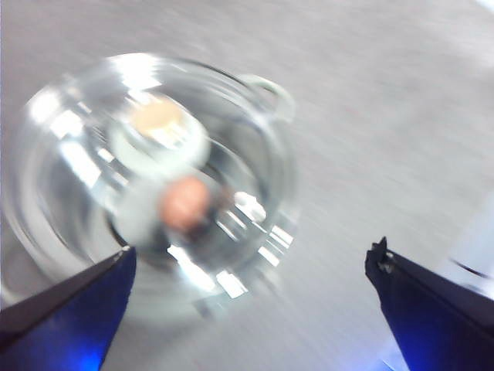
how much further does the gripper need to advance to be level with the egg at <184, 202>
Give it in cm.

Approximately 16.7 cm.

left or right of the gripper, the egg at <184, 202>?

Left.

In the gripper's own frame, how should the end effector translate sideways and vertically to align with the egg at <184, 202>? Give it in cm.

6.0 cm to the left, 4.9 cm down.

